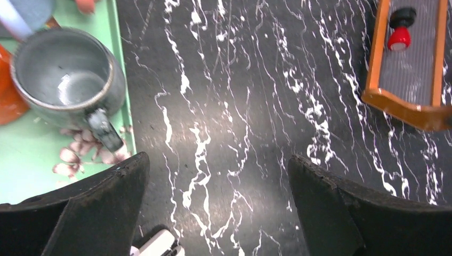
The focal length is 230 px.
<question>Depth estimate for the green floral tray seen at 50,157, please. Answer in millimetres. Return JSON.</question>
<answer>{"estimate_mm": 265}</answer>
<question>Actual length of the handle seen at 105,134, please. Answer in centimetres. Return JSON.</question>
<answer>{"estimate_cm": 4.3}</answer>
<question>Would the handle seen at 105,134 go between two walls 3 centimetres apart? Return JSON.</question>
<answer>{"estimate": true}</answer>
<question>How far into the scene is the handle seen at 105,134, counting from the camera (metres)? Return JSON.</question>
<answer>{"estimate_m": 0.217}</answer>
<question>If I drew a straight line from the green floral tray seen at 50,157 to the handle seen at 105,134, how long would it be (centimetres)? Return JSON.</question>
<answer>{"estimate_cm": 10.5}</answer>
